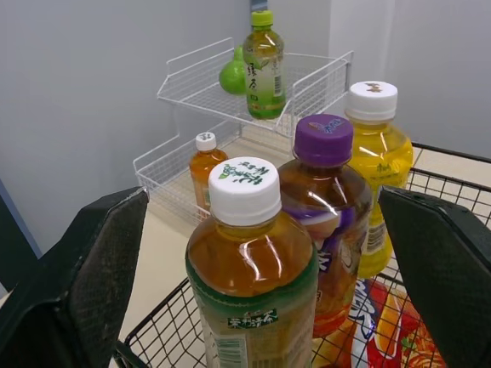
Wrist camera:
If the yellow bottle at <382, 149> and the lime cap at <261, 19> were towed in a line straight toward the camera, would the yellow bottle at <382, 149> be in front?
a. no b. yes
b
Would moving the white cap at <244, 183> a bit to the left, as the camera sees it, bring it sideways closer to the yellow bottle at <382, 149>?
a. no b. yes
a
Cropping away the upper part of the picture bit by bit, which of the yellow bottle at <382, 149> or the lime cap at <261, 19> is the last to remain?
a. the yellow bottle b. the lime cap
a
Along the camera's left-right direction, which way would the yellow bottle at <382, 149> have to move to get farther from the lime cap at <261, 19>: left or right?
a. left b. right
b
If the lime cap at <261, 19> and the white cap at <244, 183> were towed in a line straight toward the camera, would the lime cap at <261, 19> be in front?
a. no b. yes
a
